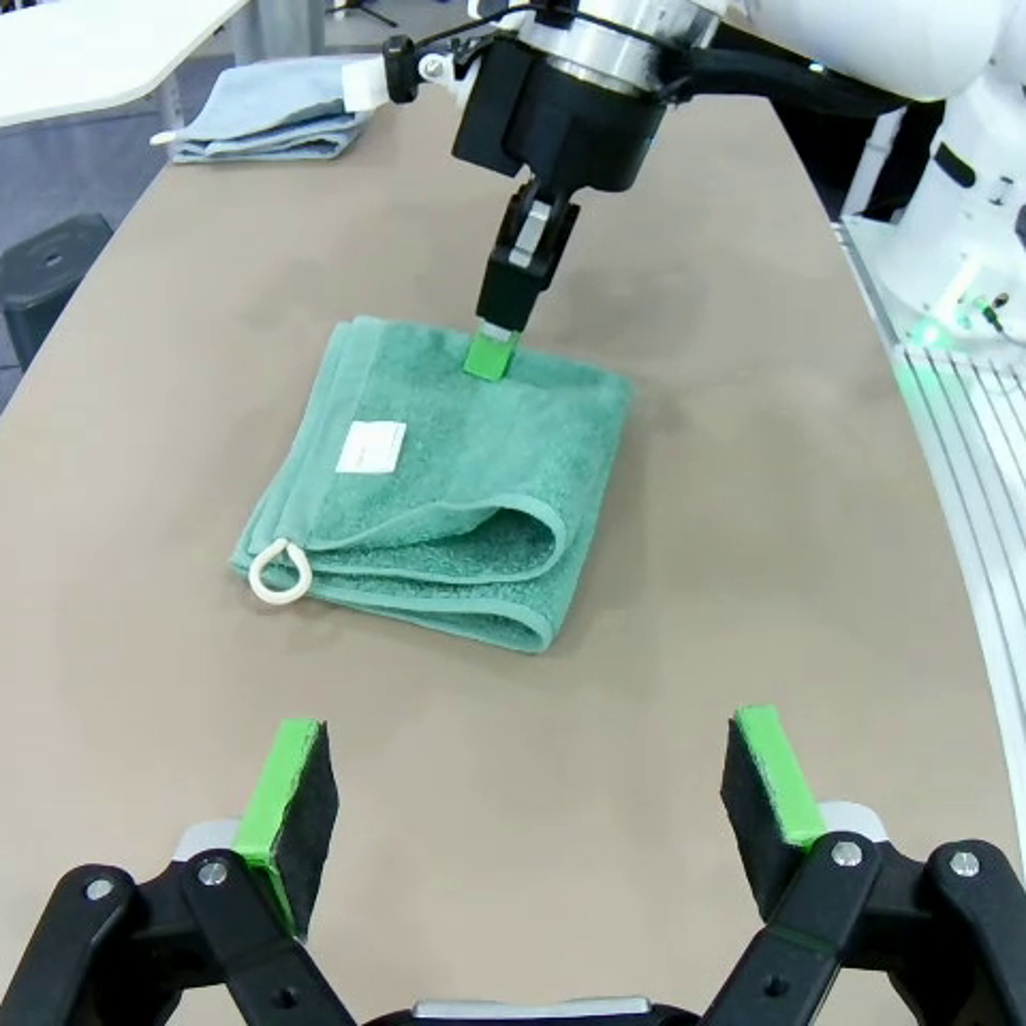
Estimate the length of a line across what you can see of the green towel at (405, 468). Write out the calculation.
Physical span ≈ 16.8 cm
Opposite edges: (296, 439), (597, 521)
Span in pixels = √((597 - 296)² + (521 - 439)²) = 312 px
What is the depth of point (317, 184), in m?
0.580
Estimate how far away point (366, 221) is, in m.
0.549
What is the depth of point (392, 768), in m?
0.319
